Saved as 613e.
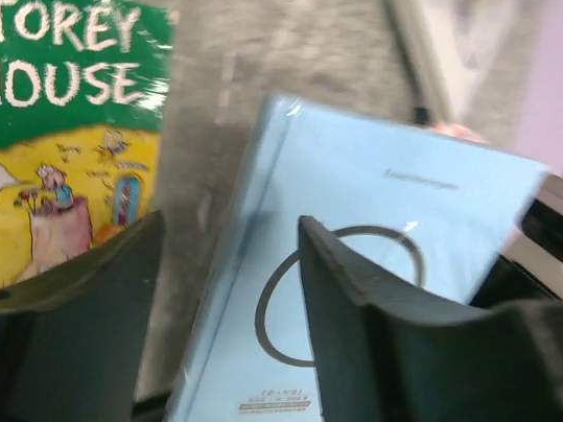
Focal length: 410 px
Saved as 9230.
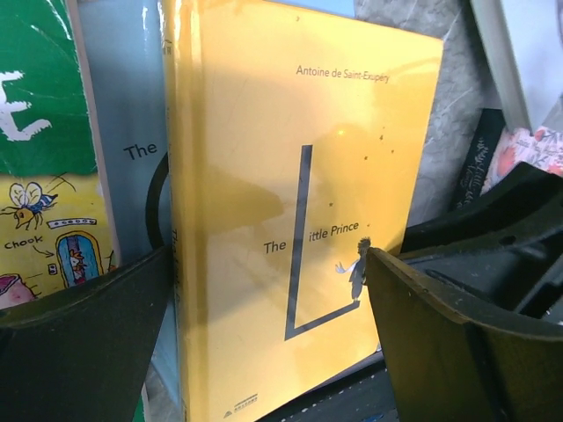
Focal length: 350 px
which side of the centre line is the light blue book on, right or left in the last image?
Left.
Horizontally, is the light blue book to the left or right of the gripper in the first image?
Right.
